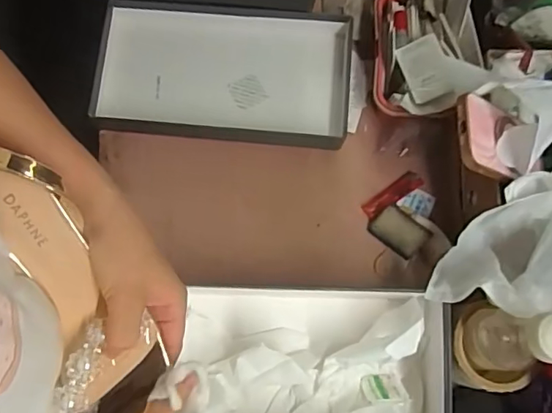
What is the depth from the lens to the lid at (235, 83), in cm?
64.8
